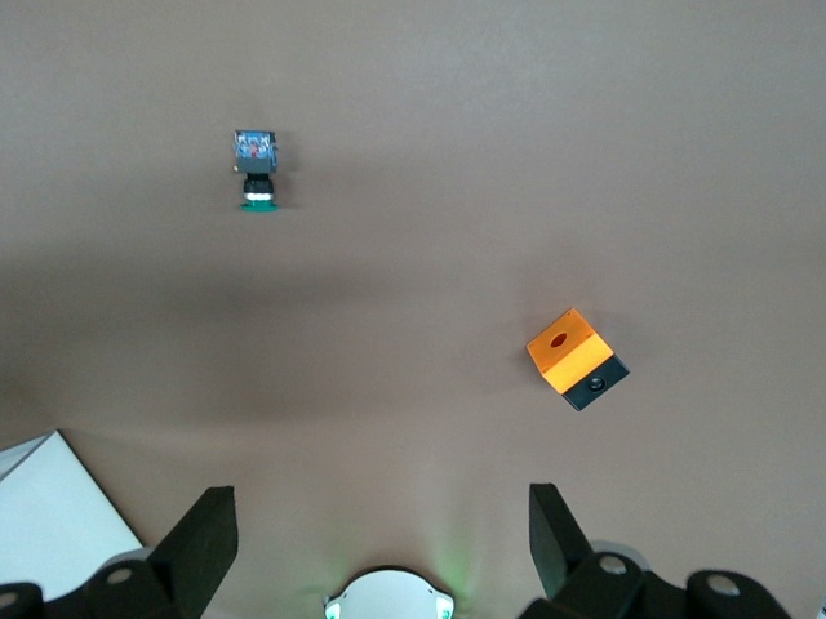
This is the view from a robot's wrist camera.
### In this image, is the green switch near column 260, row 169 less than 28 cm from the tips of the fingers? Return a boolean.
False

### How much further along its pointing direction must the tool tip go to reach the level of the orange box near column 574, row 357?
Around 356 mm.

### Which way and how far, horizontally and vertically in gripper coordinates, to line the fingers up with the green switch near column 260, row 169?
Left by 140 mm, up by 161 mm.

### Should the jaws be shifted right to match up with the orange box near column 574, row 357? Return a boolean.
True

